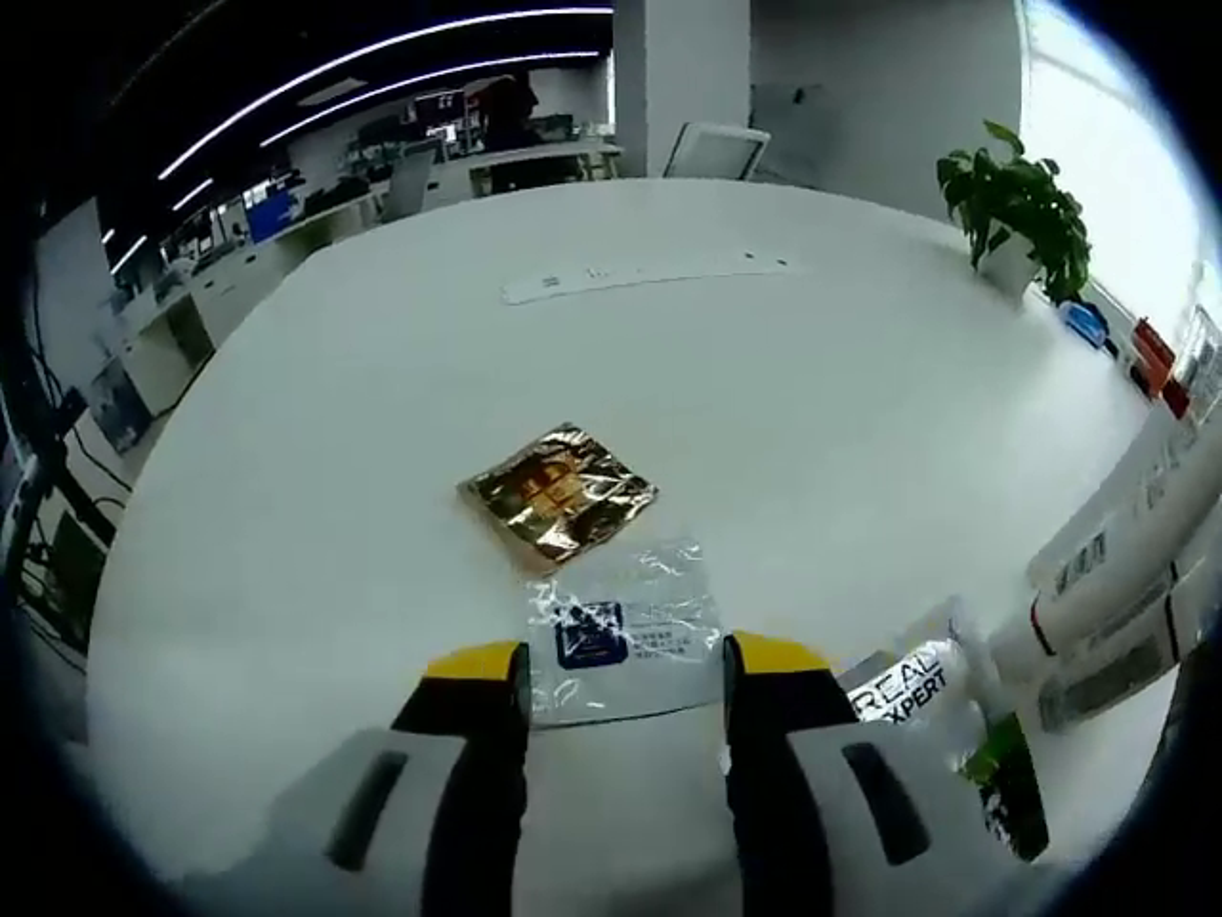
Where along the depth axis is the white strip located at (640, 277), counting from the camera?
about 31.9 cm
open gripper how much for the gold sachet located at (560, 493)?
about 5.9 cm
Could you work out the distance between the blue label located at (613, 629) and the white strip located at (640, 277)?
about 28.5 cm
